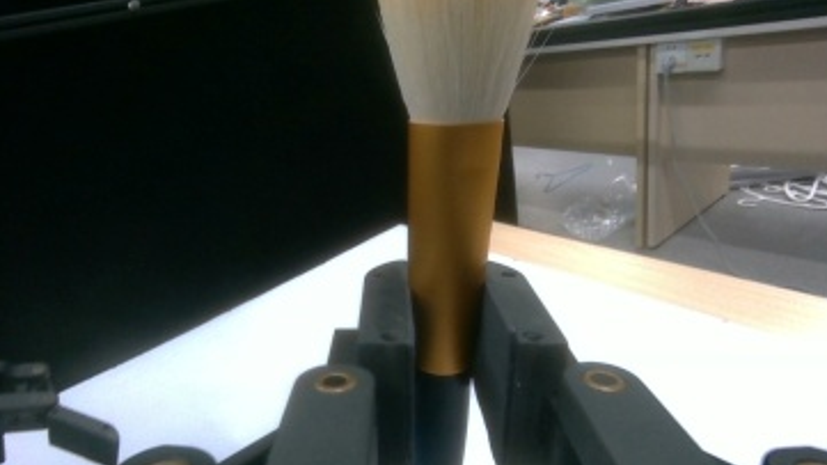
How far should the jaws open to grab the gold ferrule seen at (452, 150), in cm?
1.4 cm
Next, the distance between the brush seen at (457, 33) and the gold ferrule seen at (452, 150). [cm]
1.8 cm
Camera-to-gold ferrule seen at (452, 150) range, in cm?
8.2 cm
